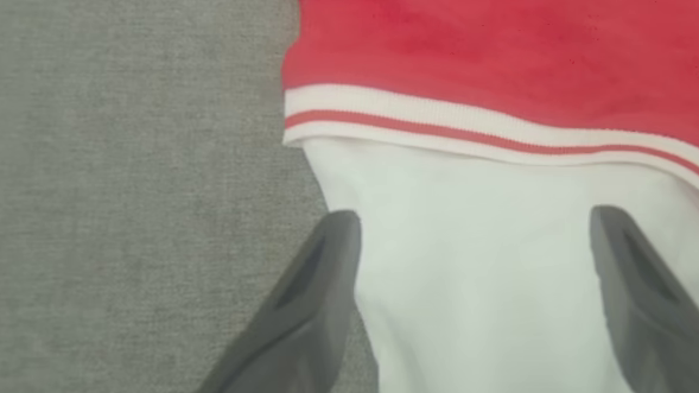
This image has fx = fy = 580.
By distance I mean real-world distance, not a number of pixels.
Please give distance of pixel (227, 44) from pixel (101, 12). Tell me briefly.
Estimated: 4.1 centimeters.
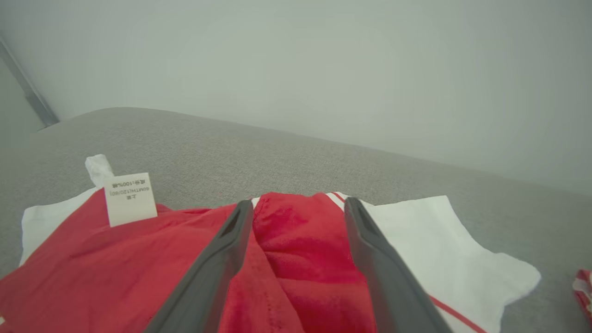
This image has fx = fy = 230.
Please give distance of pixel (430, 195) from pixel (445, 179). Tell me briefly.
Estimated: 4.6 centimeters.
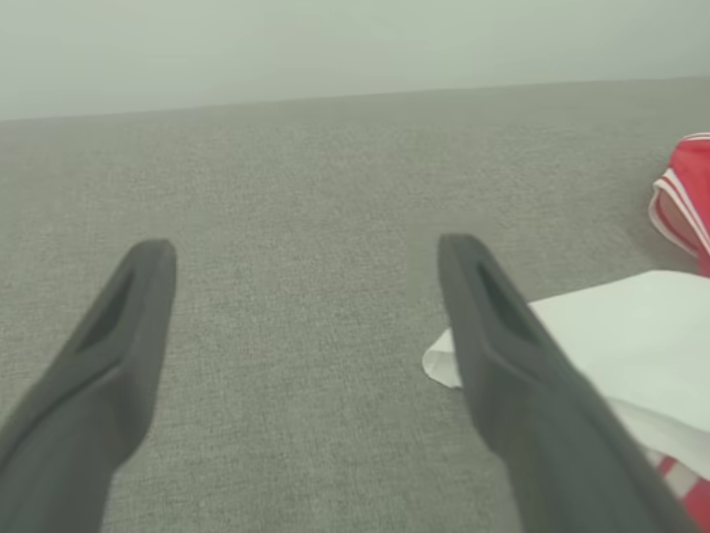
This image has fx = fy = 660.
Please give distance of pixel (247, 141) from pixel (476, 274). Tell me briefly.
Estimated: 33.5 centimeters.
